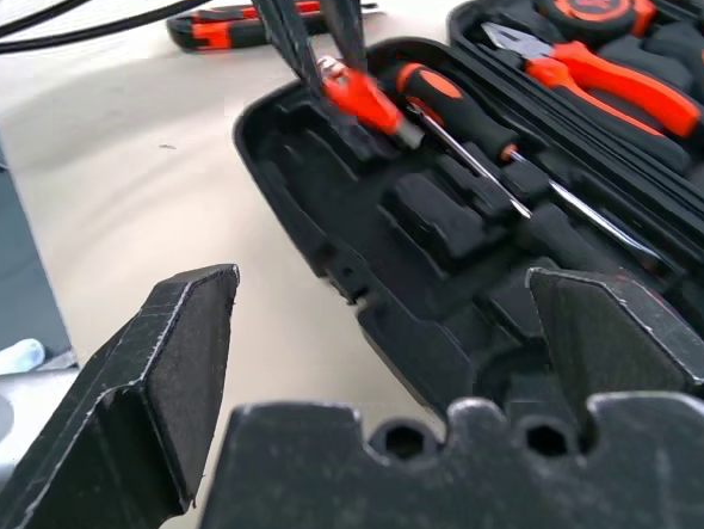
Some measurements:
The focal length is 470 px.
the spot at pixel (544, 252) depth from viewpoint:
0.21 m.
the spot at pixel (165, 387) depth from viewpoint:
0.06 m.
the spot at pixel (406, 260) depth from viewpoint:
0.22 m.
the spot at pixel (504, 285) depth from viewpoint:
0.20 m.
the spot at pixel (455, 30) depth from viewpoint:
0.29 m.
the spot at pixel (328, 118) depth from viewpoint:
0.26 m.
